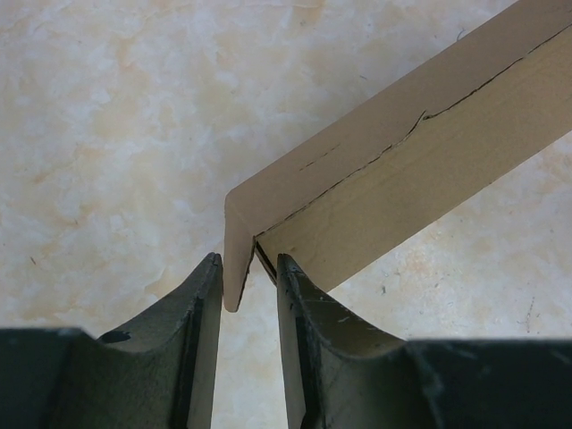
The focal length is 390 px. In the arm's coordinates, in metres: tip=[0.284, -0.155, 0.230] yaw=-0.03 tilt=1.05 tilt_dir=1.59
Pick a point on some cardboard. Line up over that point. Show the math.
Cardboard: at (525, 78)
Spot straight below the gripper: (268, 275)
Error right in the picture ≈ 0.128 m
Error up in the picture ≈ 0.088 m
Picture right, in the arm's axes = (cos(yaw), sin(yaw)) = (cos(-0.03), sin(-0.03)) = (1.000, -0.030)
Picture up, in the arm's axes = (-sin(yaw), cos(yaw)) = (0.030, 1.000)
Move = error right × picture right + error up × picture up = 0.128 × (1.000, -0.030) + 0.088 × (0.030, 1.000) = (0.131, 0.084) m
Target = tip + move = (0.284, -0.155) + (0.131, 0.084) = (0.415, -0.071) m
Length of the move = √(0.131² + 0.084²) = 0.156 m
Already lined up (within 0.02 m)? 0.156 ≥ 0.02, so no
